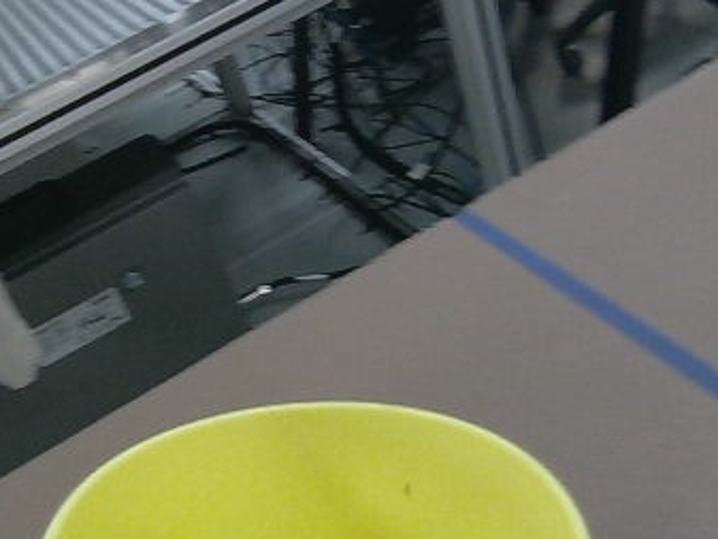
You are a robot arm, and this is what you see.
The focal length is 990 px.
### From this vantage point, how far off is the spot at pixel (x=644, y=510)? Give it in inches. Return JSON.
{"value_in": 13.9}

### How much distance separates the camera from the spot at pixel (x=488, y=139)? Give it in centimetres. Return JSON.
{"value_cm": 109.9}

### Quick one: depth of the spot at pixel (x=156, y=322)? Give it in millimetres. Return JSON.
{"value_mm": 1144}

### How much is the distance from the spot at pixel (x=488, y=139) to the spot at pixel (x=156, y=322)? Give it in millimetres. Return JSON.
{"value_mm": 432}

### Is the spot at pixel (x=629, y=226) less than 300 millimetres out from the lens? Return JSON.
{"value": false}

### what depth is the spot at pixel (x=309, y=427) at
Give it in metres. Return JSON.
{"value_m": 0.163}

